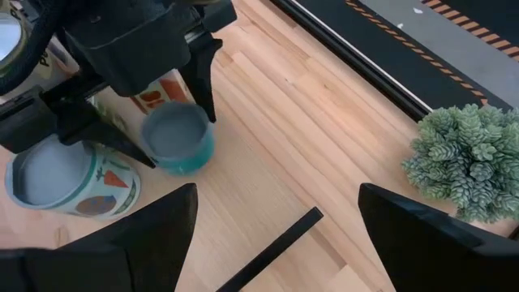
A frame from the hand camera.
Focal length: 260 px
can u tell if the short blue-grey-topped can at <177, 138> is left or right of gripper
left
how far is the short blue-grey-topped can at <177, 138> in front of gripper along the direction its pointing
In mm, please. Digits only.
148
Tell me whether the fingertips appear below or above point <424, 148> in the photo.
below
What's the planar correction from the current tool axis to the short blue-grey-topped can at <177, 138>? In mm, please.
left: 89 and down: 25
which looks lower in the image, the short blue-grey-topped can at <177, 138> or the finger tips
the finger tips
